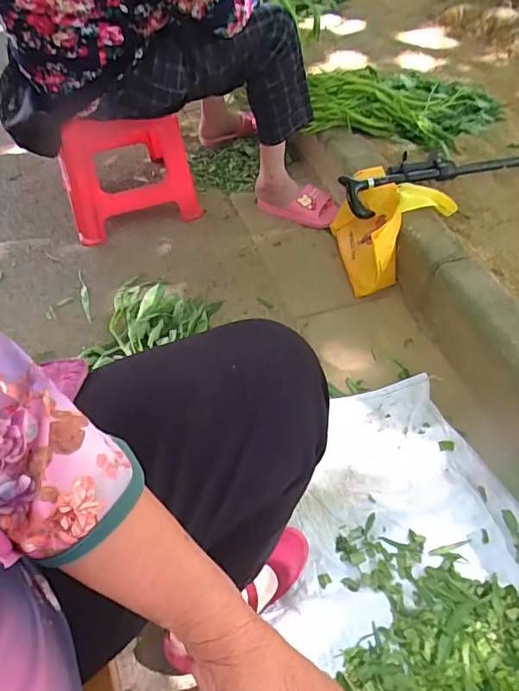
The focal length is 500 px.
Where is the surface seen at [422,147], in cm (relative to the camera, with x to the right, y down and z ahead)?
(39.9, -48.5, 121.6)

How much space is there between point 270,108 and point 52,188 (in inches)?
25.41

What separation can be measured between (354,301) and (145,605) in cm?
84.4

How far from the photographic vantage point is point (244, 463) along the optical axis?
406 mm

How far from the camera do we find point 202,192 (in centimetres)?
129.9

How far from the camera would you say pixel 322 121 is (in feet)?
4.031

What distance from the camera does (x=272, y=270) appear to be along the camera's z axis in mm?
1135

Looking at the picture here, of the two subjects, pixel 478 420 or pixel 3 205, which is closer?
pixel 478 420

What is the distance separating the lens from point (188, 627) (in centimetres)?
26.9

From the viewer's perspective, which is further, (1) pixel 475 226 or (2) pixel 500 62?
(2) pixel 500 62

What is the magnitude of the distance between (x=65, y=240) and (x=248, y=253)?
1.471ft

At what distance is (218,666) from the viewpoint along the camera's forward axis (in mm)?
262

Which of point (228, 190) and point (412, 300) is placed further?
point (228, 190)

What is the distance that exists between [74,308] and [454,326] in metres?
0.755

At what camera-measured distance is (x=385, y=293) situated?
3.469 ft

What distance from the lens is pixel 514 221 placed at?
1.040 m

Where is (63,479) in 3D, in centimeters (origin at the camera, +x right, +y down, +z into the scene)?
(-10.4, 7.1, 26.4)

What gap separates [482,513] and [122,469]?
2.091ft

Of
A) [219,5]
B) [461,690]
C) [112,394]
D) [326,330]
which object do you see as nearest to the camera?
[112,394]

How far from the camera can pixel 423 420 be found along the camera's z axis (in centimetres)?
85.6

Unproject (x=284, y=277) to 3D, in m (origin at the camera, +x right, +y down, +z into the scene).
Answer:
(0.057, -0.155, 1.121)

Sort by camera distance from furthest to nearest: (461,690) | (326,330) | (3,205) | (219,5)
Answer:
(3,205)
(326,330)
(219,5)
(461,690)

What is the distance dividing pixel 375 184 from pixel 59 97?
65.4cm
